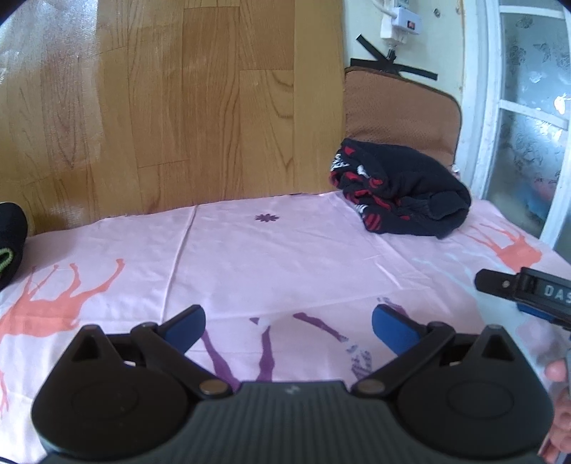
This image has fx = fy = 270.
**Tell me the distance from the camera to the point at (268,72). Reply in plain English.**
Depth: 14.4 inches.

**Judging from the image, how far is the point at (109,131) from the pink sheet located at (285,257)? Reply in plain English.**
Looks like 13.7 inches.

**in the picture how much farther away the point at (376,62) is than the point at (138,303)
Reply in plain English.**
7.7 inches farther.

